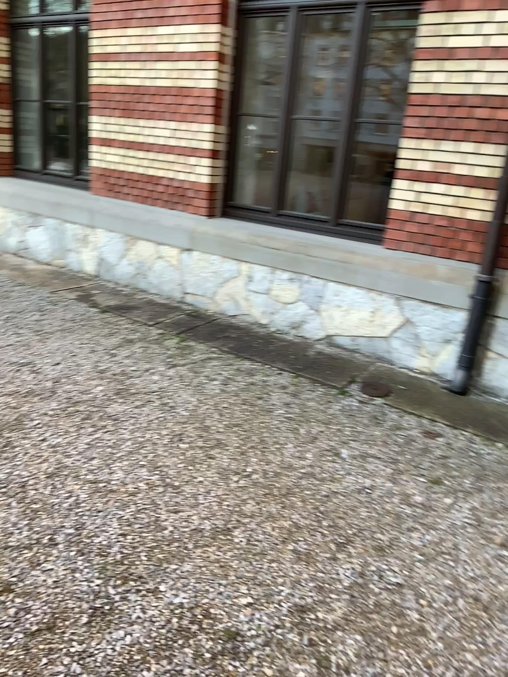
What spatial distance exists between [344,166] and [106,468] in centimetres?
307

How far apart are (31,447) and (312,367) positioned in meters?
2.02

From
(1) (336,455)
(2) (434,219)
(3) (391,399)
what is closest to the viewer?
(1) (336,455)

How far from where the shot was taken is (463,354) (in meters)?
3.87

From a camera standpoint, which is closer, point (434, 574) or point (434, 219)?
point (434, 574)

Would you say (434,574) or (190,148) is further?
(190,148)

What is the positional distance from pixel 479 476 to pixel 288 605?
142 cm

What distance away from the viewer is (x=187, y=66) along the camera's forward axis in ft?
15.9

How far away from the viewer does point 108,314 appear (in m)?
4.84

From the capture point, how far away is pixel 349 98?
4355 mm

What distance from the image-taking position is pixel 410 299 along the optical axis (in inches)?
161

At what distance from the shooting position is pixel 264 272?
475 cm

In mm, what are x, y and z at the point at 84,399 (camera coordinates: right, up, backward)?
(-999, -405, -3316)

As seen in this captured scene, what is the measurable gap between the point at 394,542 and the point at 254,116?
3732 millimetres

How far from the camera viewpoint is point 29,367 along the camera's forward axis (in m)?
3.66

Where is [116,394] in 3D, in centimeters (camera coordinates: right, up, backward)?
(-84, -39, -342)

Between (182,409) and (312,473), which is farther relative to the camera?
(182,409)

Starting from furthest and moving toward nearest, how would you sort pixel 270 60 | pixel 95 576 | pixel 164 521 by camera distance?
pixel 270 60 > pixel 164 521 > pixel 95 576

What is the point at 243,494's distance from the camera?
2.56 metres

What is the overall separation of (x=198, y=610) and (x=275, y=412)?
159 cm

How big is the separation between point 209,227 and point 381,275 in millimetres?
1654

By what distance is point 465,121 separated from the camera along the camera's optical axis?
369cm

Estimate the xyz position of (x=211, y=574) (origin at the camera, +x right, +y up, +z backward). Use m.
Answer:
(-0.15, -0.90, -2.07)
